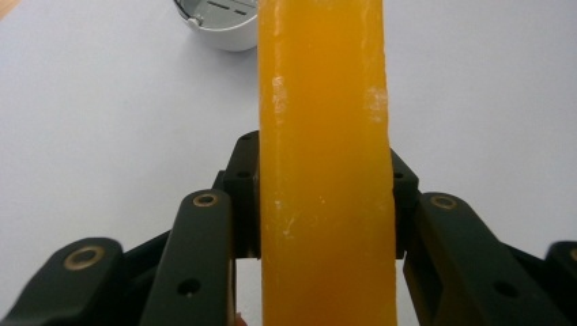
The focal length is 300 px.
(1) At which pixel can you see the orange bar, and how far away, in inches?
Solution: x=324, y=156, 3 inches
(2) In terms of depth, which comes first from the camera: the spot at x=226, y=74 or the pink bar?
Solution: I can't answer that: there isn't a pink bar in the photo.
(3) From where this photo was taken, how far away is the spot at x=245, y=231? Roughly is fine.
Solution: I'd say 3 inches.
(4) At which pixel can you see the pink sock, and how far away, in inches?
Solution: I can't see the pink sock here.
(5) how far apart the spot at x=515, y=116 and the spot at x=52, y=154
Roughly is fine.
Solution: Somewhere around 15 inches.
